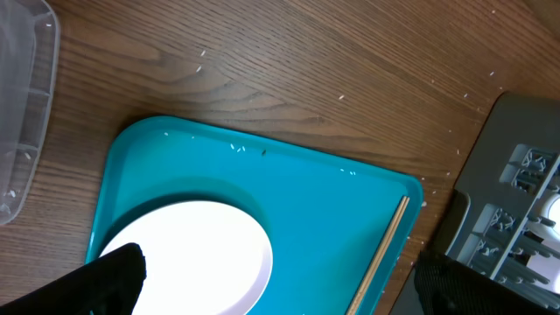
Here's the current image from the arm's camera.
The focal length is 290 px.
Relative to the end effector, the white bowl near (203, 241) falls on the left.
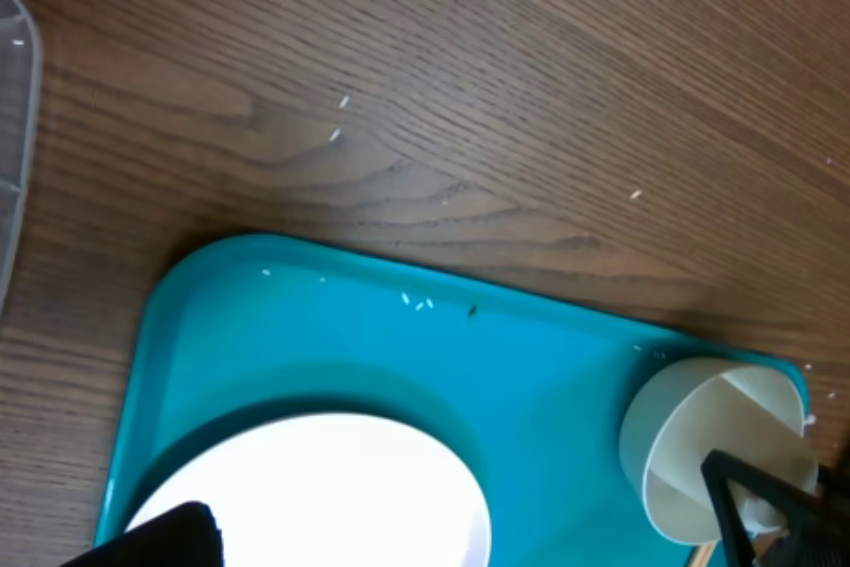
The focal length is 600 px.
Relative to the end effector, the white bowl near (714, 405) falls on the right.
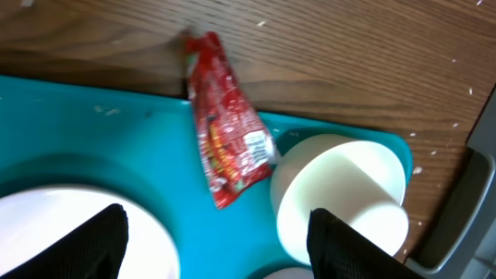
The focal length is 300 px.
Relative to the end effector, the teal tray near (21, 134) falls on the left.
